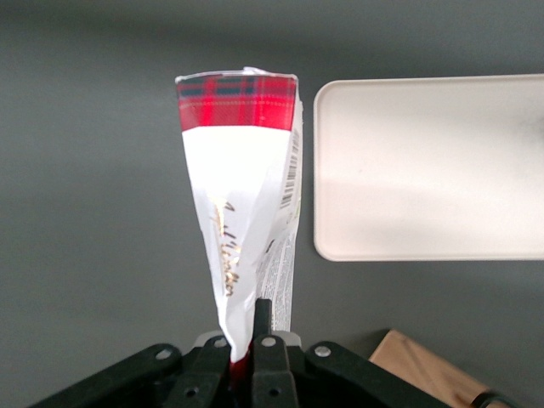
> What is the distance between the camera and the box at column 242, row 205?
It's about 105mm away.
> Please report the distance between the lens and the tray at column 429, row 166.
Close to 486mm.
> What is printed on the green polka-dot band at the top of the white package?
The band at the top of the white package is not green with polka dots; it is a red plaid pattern.
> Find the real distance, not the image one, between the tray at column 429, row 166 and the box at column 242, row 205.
Around 455mm.
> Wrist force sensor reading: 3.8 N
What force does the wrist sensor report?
The wrist sensor reports a force of 3.8 N.
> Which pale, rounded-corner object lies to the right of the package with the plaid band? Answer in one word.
Tray
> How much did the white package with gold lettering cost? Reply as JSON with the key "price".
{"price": "can't tell from the photo"}
